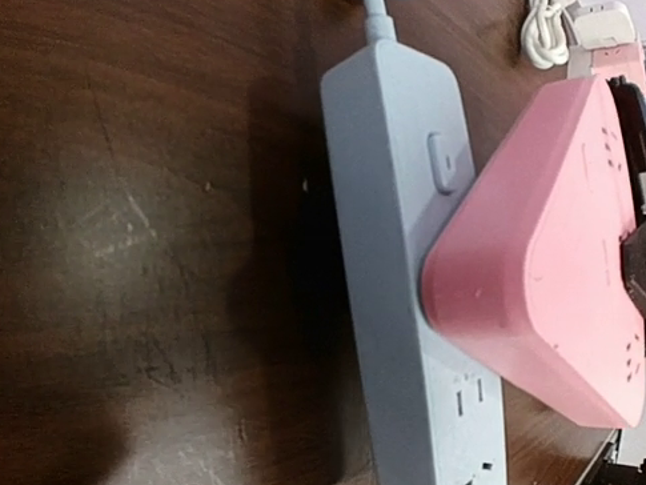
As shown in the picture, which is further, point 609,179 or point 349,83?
point 609,179

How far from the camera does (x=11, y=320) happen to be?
89 millimetres

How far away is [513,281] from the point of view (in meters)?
0.089

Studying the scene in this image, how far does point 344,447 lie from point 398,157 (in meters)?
0.114

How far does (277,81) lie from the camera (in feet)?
0.489

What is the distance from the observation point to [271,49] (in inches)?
5.81

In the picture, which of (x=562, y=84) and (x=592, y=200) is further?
(x=562, y=84)

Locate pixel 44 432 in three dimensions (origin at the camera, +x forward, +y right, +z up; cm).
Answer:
(9.0, -7.1, -4.5)

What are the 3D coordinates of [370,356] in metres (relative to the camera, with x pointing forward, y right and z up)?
(0.119, 0.013, -0.031)

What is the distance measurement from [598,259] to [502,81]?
21.1 cm

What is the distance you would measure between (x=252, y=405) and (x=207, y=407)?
0.055 ft

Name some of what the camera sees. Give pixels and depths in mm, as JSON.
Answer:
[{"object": "adapter", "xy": [554, 271], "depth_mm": 97}]

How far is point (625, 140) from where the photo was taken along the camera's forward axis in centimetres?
19.3

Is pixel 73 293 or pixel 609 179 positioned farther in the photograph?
pixel 609 179

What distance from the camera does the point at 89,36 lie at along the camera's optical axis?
104mm

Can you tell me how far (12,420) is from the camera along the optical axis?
85 mm

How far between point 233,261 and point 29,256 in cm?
6.0

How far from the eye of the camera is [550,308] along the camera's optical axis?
9.4 centimetres
